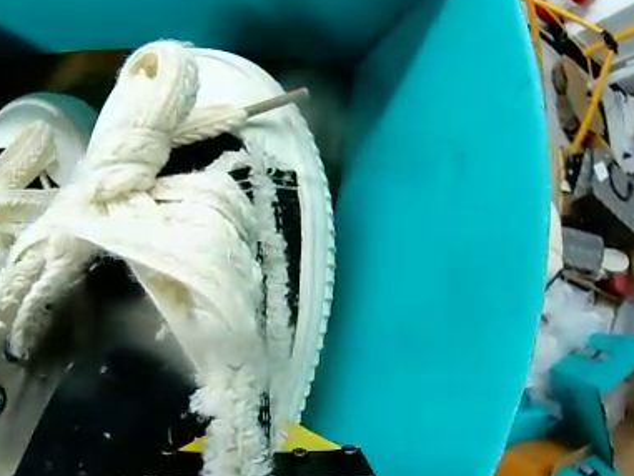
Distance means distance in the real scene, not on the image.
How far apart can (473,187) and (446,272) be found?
0.028 meters

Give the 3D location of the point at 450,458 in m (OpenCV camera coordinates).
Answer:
(0.041, 0.060, 0.081)

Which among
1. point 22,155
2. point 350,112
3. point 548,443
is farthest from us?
point 548,443

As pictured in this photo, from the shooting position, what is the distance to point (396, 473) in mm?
98

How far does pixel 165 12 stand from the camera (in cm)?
15.5

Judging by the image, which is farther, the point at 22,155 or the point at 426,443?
the point at 22,155

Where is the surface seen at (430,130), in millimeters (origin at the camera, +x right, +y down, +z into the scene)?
(44, -42, 126)

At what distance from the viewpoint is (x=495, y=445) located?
0.069 meters

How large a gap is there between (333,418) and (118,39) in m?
0.251

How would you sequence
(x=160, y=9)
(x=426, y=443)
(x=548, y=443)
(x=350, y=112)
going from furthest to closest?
(x=548, y=443) → (x=350, y=112) → (x=160, y=9) → (x=426, y=443)

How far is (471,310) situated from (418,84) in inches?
3.77

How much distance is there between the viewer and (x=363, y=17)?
0.160 metres

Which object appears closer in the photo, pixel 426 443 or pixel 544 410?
pixel 426 443

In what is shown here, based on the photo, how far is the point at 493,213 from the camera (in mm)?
92

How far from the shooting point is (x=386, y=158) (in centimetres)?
15.4

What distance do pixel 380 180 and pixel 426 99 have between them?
4.3cm

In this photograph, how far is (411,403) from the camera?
105mm

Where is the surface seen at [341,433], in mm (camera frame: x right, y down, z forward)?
(13, 84, 137)

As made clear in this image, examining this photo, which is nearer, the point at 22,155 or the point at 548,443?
the point at 22,155

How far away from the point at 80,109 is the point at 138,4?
0.222 ft

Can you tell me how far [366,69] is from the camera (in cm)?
18.8

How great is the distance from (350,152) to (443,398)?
137mm

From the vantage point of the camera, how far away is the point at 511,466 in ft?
2.652
